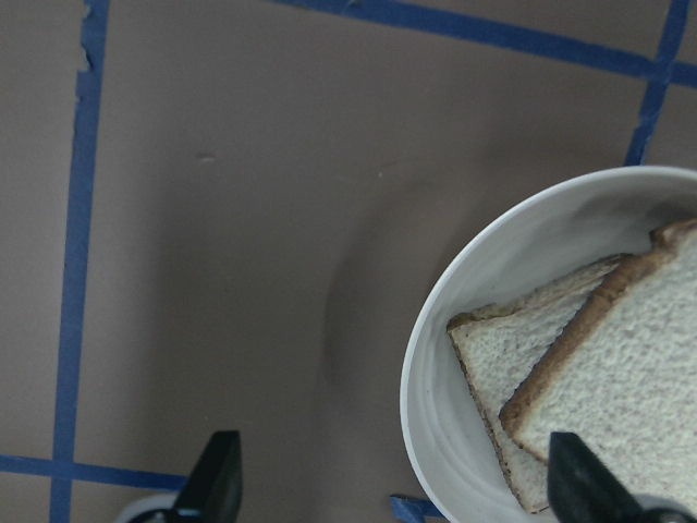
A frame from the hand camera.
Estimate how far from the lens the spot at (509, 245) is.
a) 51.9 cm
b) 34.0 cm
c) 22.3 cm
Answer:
c
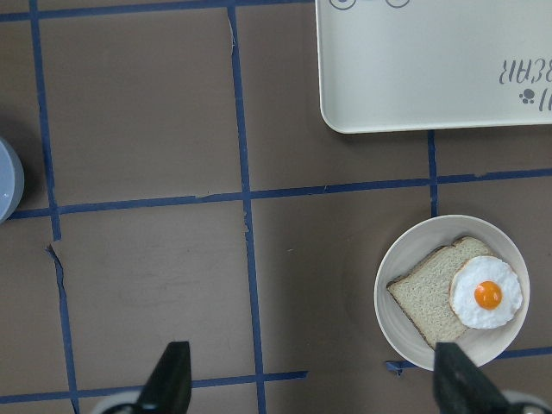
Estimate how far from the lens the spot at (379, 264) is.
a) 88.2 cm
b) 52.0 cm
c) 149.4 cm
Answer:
b
